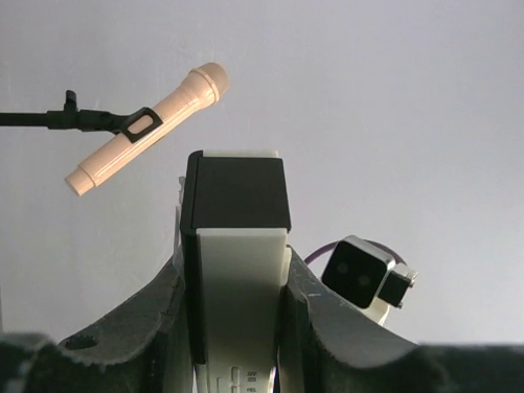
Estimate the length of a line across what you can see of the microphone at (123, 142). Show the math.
Actual span ≈ 23.1 cm
Opposite edges: (67, 183), (224, 71)
Span in pixels = √((224 − 67)² + (183 − 71)²) = 193 px
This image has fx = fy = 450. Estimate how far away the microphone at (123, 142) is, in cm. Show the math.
Depth = focal length × actual span / span in pixels = 450 × 23.1 / 193 = 53.9 cm
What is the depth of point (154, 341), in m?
0.074
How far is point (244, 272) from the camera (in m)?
0.098
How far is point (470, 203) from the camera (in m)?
0.824
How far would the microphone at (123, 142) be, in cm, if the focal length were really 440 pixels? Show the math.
Depth = focal length × actual span / span in pixels = 440 × 23.1 / 193 = 52.7 cm
